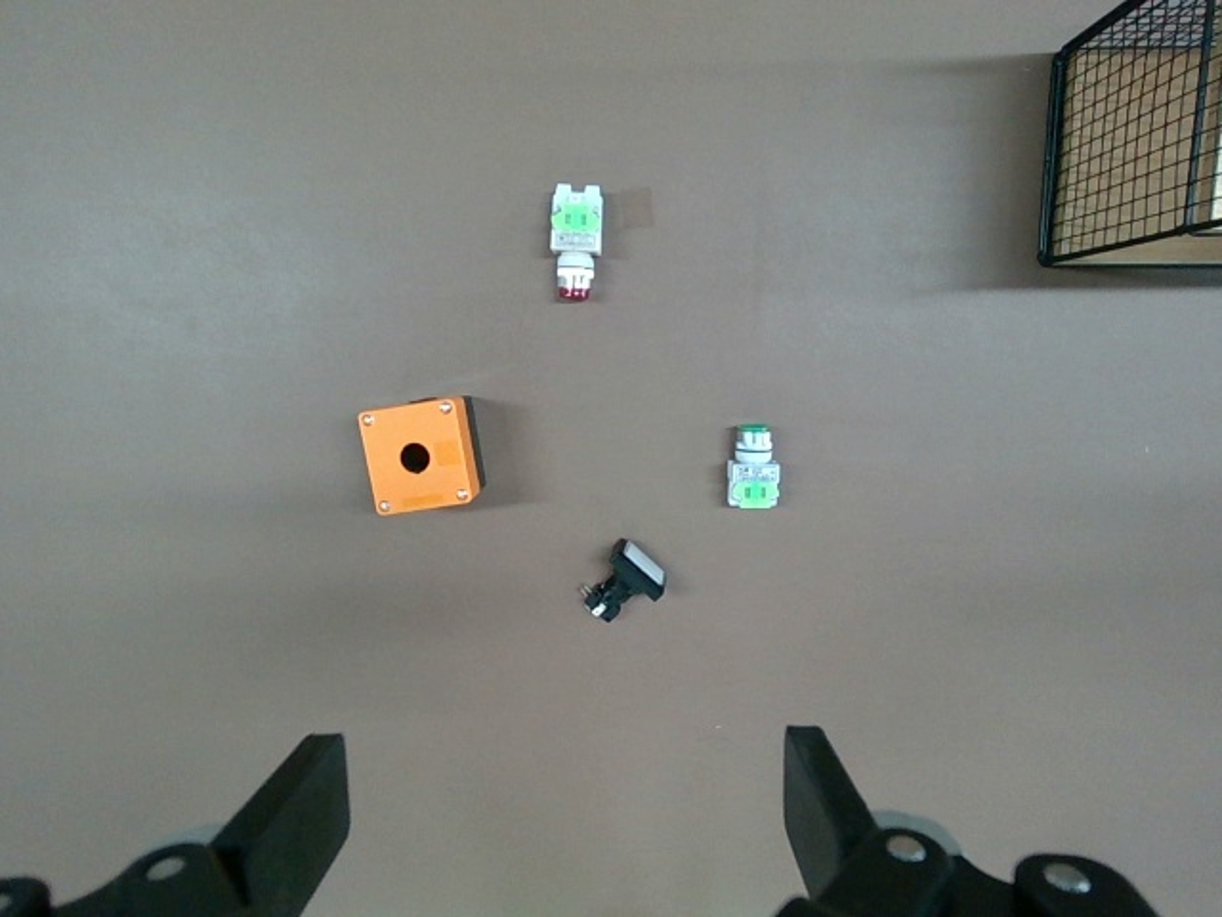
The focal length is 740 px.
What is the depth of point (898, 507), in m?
0.60
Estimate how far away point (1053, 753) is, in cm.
63.4
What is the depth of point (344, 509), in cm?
60.3
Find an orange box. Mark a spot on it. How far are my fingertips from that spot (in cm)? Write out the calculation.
Where the fingertips would meet: at (570, 746), depth ≈ 16.4 cm
Orange box: at (422, 444), depth ≈ 53.1 cm
Ahead = object depth − fingertip depth = 53.1 − 16.4 = 36.7 cm
Right of the fingertips ≈ -12.9 cm
Down from the fingertips ≈ -7.8 cm
Total distance = √(ahead² + right² + down²) = √(36.7² + (-12.9)² + (-7.8)²) = 39.7 cm
